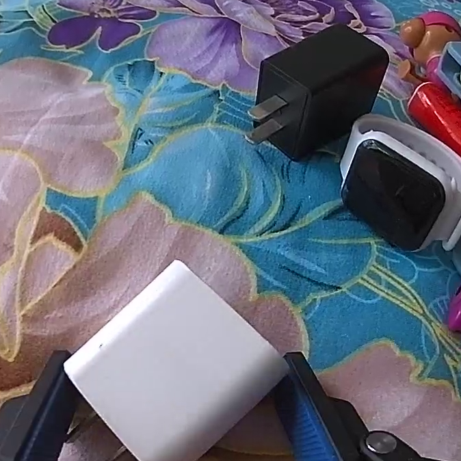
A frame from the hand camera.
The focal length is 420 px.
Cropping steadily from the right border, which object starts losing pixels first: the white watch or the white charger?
the white watch
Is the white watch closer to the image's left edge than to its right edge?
no
